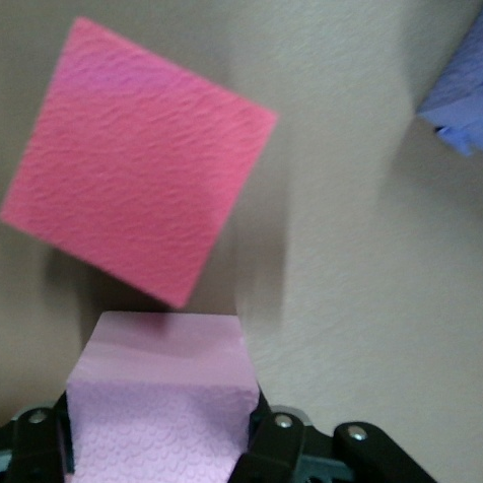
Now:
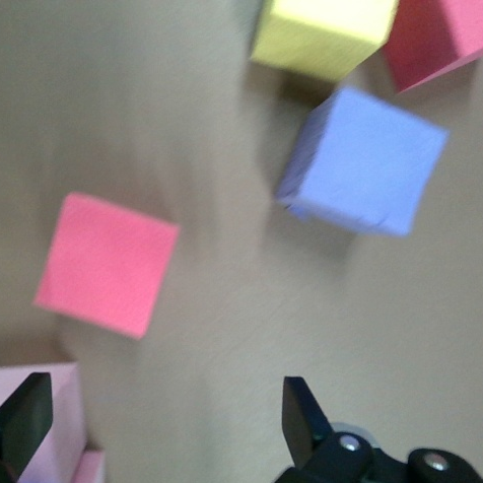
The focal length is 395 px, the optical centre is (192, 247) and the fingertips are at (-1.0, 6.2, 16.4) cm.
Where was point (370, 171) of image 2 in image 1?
out of view
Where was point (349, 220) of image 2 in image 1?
out of view
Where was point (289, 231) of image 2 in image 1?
[431, 174]
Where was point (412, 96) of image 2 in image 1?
out of view
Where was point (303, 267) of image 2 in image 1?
[443, 234]
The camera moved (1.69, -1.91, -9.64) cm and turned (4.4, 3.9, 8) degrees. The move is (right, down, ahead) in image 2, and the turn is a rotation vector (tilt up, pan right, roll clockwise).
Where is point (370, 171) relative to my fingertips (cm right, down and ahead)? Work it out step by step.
Match in image 1: out of view, so can't triangulate
Estimated depth ≈ 20.1 cm
Right of the camera = (x - centre x) × depth / focal length = (370 - 192) × 20.1 / 395 = 9.1 cm
Down from the camera = (y - centre y) × depth / focal length = (171 - 247) × 20.1 / 395 = -3.9 cm
Offset = (right, down, depth) - fingertips = (9.1, -3.9, 20.1) - (-1.0, 6.2, 16.4) = (10.1, -10.1, 3.7) cm
Between the fingers? no
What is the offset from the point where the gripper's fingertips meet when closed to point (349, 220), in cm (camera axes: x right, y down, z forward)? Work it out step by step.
Match in image 1: out of view, so can't triangulate
Estimated depth ≈ 21.6 cm
Right of the camera = (x - centre x) × depth / focal length = (349 - 192) × 21.6 / 395 = 8.6 cm
Down from the camera = (y - centre y) × depth / focal length = (220 - 247) × 21.6 / 395 = -1.5 cm
Offset = (right, down, depth) - fingertips = (8.6, -1.5, 21.6) - (-1.0, 6.2, 16.4) = (9.6, -7.7, 5.2) cm
Between the fingers? no
